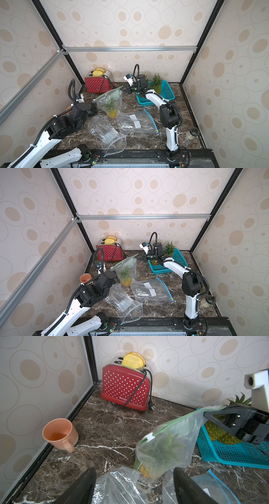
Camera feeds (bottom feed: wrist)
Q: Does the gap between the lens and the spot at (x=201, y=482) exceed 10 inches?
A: Yes.
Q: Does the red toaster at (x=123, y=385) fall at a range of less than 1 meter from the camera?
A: Yes.
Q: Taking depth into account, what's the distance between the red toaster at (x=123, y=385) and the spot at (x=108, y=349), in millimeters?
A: My estimate is 241 millimeters.
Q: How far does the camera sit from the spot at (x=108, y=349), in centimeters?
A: About 52.9 centimeters.
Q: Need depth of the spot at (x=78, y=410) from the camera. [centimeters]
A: Its depth is about 51.2 centimeters.
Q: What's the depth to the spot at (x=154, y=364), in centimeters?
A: Around 54.1 centimeters.
